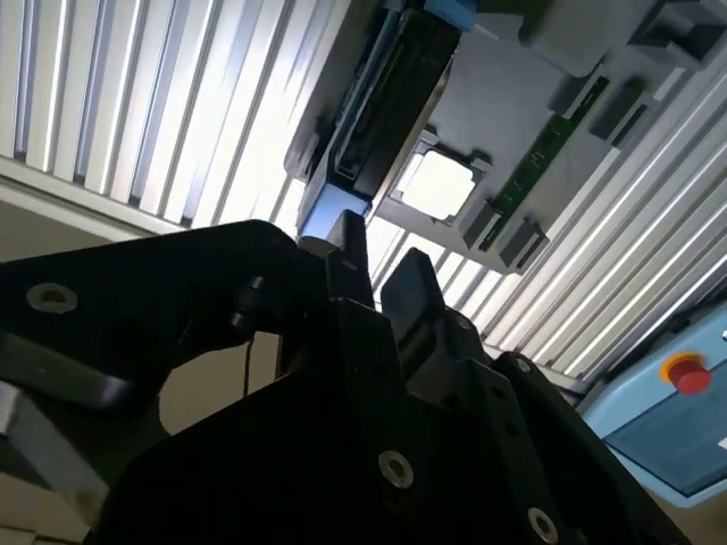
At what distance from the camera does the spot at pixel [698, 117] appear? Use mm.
Around 315 millimeters.
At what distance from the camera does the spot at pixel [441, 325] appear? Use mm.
Around 116 millimeters.
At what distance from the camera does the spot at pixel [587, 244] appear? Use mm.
Around 367 millimeters.
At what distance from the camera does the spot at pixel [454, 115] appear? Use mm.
Around 301 millimeters.
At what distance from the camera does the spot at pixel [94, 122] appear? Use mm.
Around 307 millimeters.
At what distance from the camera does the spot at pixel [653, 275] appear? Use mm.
Around 386 millimeters.
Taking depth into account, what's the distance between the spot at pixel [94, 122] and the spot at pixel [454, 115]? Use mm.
Around 247 millimeters.
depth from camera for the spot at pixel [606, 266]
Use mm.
Around 378 millimeters.
